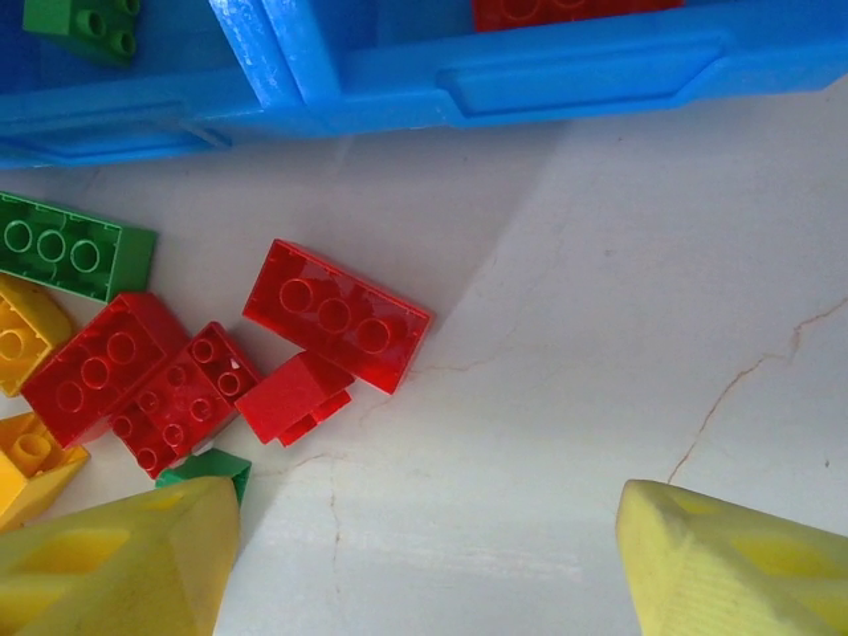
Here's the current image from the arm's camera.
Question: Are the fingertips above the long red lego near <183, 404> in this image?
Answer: No

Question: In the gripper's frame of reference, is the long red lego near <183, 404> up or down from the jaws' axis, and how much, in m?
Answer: Down: 0.05 m

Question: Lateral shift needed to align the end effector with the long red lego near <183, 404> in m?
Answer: Left: 0.09 m

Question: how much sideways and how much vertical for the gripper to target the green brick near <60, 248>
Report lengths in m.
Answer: Left: 0.15 m; up: 0.00 m

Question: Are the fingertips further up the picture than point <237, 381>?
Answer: No

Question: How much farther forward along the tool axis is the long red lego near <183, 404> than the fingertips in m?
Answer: 0.10 m

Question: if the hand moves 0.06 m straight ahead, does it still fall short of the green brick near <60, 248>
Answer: Yes

